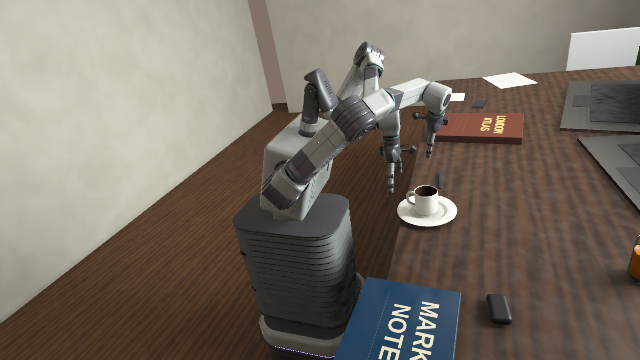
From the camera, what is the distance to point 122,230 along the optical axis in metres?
3.210

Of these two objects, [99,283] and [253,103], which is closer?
[99,283]

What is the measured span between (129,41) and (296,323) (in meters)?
2.980

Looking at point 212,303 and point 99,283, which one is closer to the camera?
point 212,303

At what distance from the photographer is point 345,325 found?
5.325 feet

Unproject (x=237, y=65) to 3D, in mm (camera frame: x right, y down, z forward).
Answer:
(-1110, -1540, 4862)

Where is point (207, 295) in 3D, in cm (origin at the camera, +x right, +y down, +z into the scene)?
(-71.8, 73.7, 230.6)

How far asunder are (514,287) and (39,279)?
3.049 m

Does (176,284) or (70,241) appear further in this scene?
(70,241)

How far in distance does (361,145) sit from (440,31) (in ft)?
5.722

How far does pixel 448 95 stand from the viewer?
3.867 feet

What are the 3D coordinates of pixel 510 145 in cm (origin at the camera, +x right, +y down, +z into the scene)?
(96.9, -17.5, 183.9)

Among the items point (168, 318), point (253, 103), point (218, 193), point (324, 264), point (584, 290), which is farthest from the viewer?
point (253, 103)

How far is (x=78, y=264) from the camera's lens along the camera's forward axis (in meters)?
2.852

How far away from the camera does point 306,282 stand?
1.518 m

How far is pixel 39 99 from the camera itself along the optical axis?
8.486 feet

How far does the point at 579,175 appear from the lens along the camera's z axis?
1.505 m

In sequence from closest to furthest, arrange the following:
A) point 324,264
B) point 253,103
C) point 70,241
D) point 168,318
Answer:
point 324,264 < point 168,318 < point 70,241 < point 253,103

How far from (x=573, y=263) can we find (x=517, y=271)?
16.8cm

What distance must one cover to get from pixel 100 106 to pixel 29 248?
47.87 inches

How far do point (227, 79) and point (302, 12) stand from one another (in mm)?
1325

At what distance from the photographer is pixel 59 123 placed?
2.719m

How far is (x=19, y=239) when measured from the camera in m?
2.485
